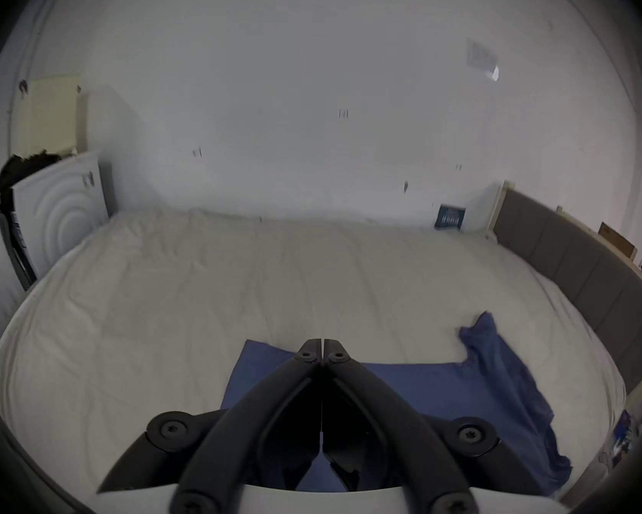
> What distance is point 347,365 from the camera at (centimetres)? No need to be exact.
9cm
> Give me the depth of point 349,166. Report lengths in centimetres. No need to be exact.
89cm
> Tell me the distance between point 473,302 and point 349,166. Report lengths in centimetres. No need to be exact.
72cm
